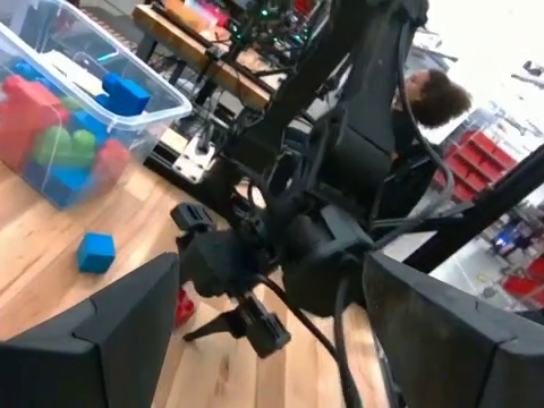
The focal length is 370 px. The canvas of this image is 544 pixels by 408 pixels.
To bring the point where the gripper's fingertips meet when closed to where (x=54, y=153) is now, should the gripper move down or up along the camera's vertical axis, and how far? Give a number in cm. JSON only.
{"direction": "up", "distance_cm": 7.6}

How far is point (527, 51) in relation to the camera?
165.69 inches

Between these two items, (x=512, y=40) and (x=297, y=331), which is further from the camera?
(x=512, y=40)

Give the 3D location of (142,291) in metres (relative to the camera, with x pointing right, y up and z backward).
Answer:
(-0.028, -0.019, -0.076)

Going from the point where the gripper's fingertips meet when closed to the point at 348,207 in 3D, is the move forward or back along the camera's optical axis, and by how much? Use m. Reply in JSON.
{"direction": "forward", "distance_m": 0.217}

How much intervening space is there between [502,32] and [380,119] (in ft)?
15.89

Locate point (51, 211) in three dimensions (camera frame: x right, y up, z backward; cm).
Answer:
(-25.4, -0.8, -40.1)

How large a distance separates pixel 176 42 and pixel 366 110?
136.6cm

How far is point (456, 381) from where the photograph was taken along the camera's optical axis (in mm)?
71

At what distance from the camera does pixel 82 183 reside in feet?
1.32

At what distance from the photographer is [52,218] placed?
39.5 cm

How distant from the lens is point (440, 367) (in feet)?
0.24

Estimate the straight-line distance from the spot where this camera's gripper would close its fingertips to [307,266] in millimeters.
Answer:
166

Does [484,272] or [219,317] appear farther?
[484,272]

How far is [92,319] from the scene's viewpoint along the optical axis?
0.06 m

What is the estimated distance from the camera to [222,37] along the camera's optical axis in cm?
180.4

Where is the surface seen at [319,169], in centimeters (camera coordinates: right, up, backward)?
(3.9, 2.9, -31.6)

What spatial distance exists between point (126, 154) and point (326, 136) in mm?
248

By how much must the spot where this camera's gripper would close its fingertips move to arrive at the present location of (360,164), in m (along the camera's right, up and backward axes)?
(0.075, 0.054, -0.214)

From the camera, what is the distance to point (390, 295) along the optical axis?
0.09m

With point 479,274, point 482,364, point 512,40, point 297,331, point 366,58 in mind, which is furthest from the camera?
point 479,274

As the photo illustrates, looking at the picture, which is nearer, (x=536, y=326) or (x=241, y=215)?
(x=536, y=326)

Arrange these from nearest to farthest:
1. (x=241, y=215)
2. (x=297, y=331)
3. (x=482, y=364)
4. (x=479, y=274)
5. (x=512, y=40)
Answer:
(x=482, y=364) → (x=297, y=331) → (x=241, y=215) → (x=512, y=40) → (x=479, y=274)

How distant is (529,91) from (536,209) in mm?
1583

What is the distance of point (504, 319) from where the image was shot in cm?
7.1

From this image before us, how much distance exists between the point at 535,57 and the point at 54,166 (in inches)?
203.01

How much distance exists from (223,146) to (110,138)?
23.2cm
